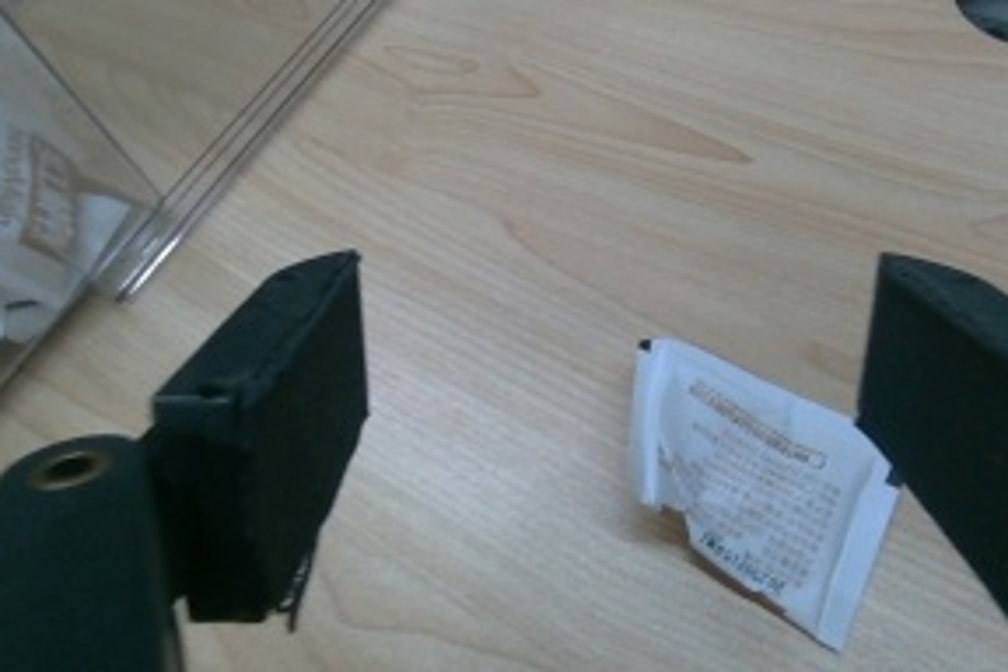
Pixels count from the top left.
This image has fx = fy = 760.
Set the gripper width for the small white sachet at (768, 488): how wide is it? No need to be exact.
=> about 6 cm
I want to know how far the small white sachet at (768, 488) is from the camera. No need to be exact.
=> about 17 cm
